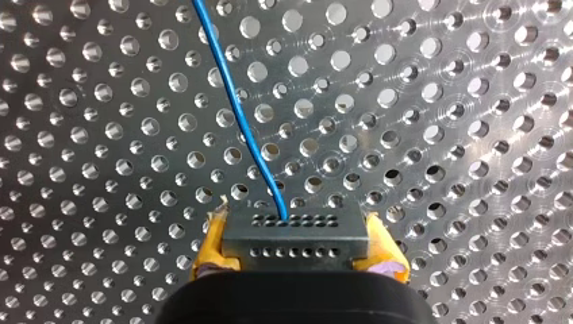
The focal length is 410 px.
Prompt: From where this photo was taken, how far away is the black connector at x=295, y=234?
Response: Roughly 4.5in.

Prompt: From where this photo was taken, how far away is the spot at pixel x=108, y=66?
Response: Roughly 8.0in.

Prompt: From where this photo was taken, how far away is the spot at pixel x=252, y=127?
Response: Roughly 8.1in.

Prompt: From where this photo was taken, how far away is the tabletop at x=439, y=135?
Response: Roughly 7.7in.

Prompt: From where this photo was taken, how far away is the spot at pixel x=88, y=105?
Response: Roughly 8.3in.

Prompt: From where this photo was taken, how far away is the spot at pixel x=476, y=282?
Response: Roughly 8.7in.

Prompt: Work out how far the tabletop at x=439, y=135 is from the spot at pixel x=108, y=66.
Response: The distance is about 6.5in.

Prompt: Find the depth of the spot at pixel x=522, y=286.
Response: It's about 8.5in away.

